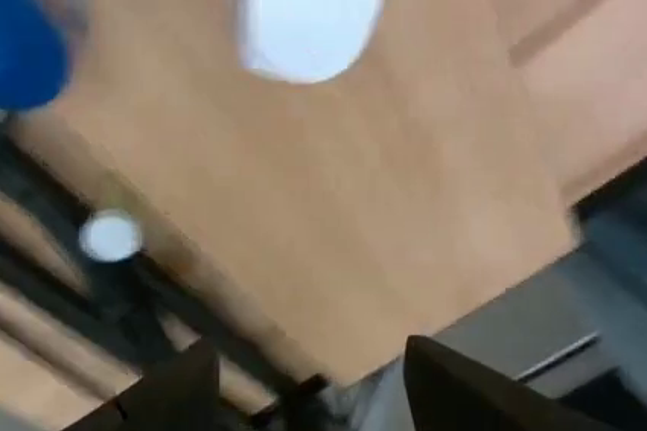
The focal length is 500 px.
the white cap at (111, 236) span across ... 3.0 centimetres
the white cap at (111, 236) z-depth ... 25.3 centimetres
